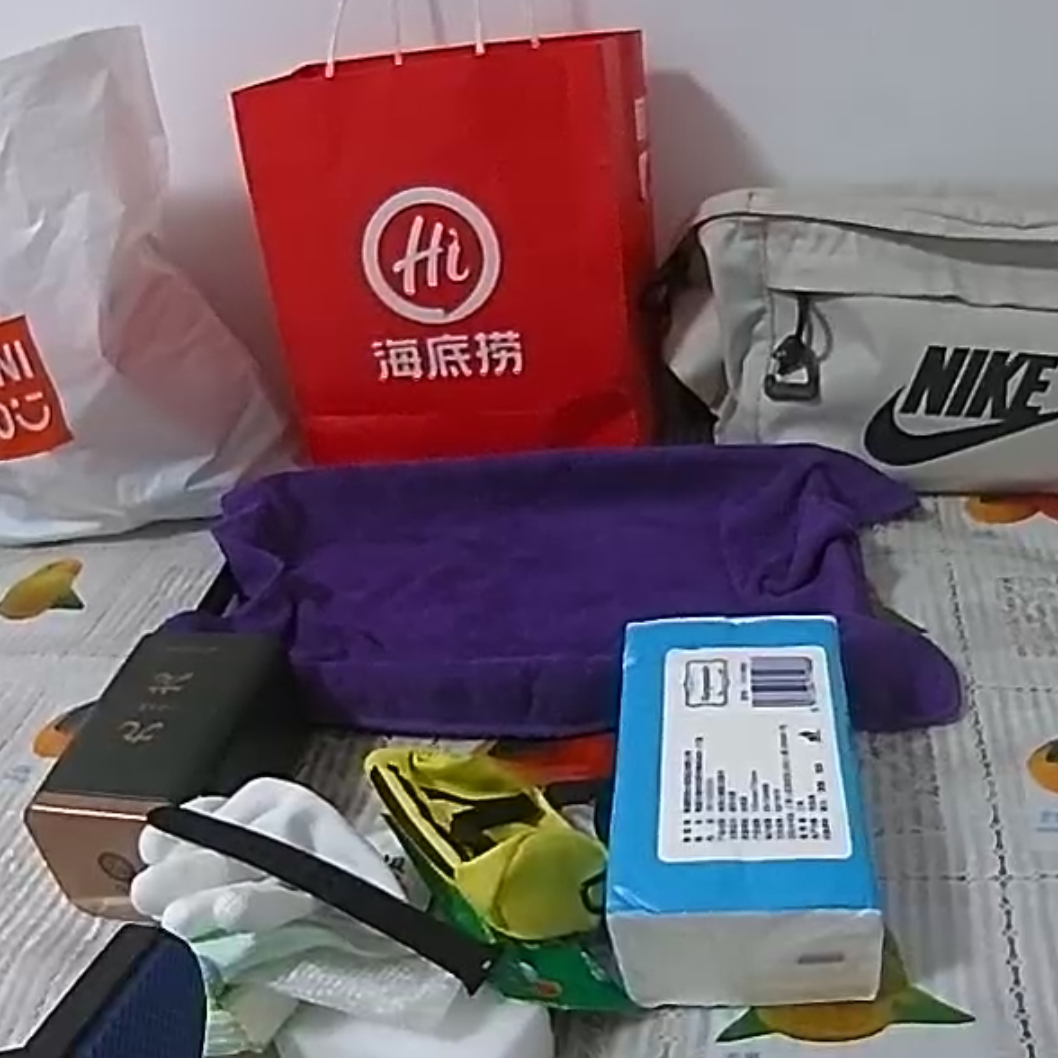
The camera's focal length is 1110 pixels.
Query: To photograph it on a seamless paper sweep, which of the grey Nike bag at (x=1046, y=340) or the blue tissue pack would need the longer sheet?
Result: the grey Nike bag
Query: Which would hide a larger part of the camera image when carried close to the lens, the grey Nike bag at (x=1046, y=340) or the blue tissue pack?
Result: the grey Nike bag
